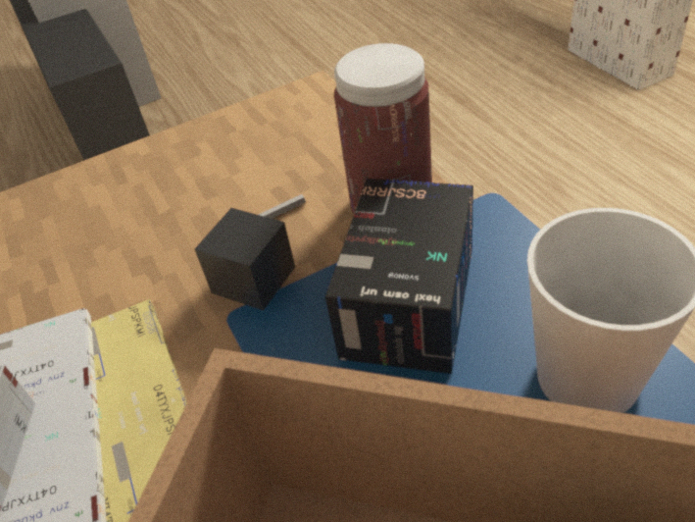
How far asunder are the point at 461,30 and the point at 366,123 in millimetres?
1700

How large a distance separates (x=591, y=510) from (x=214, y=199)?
402 millimetres

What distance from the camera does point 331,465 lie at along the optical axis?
36.2 centimetres

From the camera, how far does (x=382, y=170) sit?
49.9cm

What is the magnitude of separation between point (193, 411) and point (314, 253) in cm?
25.0

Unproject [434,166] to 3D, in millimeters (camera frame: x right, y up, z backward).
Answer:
(205, 222, -1593)

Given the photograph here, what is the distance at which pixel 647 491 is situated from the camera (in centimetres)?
29.7

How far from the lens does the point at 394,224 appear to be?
454 millimetres

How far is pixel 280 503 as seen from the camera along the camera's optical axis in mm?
392

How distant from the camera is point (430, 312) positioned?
0.403m

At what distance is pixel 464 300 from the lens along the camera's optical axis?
486 millimetres

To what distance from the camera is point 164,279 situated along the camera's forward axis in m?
0.538

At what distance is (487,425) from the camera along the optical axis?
0.963 ft

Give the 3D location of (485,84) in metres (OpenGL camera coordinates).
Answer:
(0.370, 0.470, -1.811)

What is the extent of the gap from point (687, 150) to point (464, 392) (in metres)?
1.463

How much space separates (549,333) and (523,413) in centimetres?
9.4

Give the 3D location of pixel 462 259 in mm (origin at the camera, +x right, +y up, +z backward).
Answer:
(74, 1, -438)

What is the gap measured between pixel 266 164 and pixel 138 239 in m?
0.134
